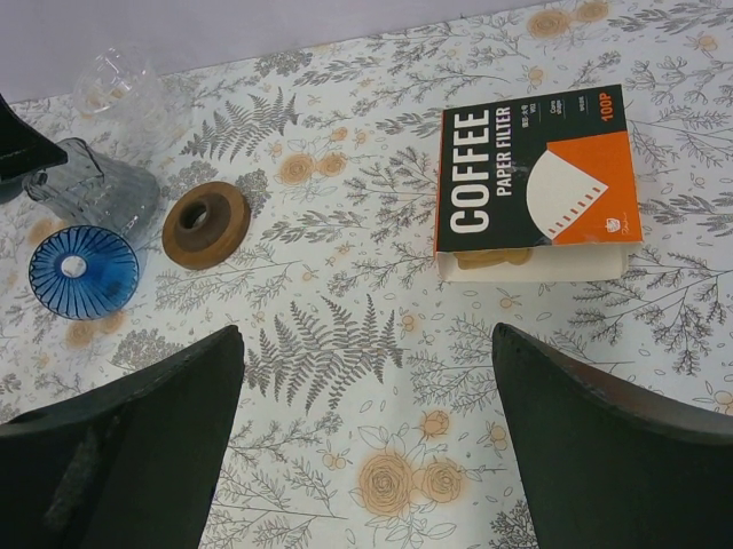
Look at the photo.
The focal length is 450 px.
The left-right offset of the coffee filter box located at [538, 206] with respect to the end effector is 0.119 m right.
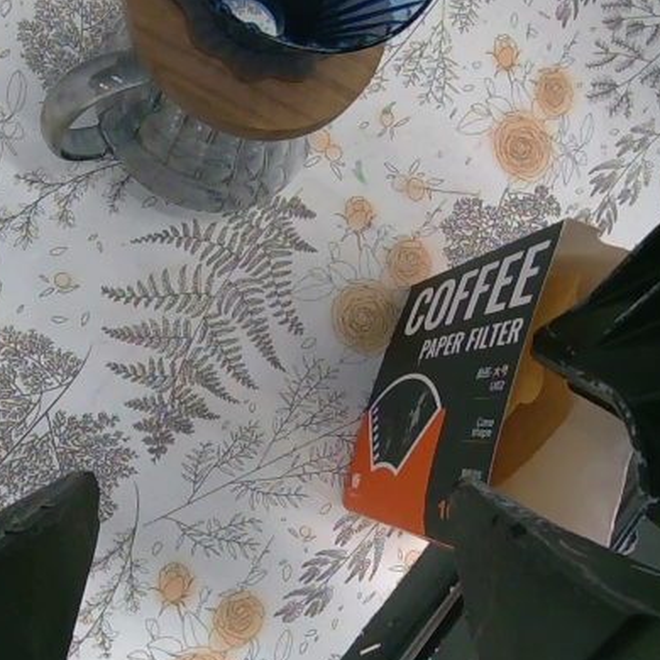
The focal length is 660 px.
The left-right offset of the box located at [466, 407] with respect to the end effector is 0.076 m right.
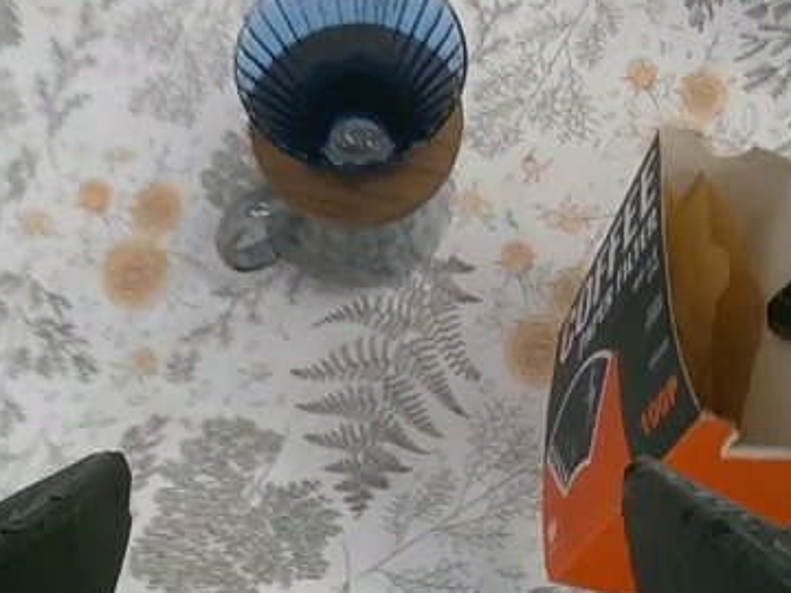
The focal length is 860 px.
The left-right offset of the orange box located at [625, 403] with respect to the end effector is 0.086 m right.
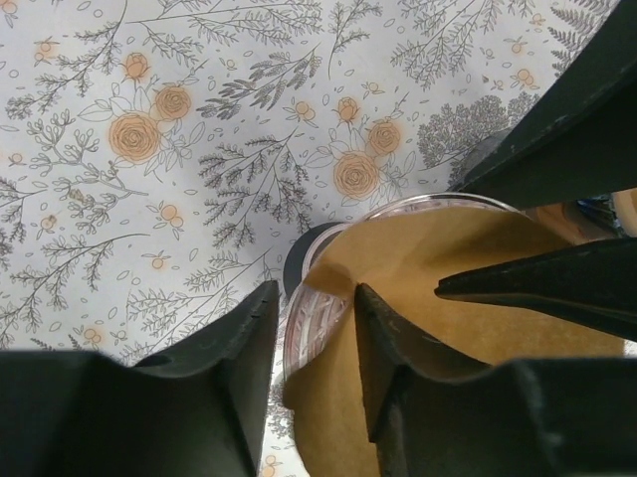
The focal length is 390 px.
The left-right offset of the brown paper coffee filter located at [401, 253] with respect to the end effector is 0.030 m right.
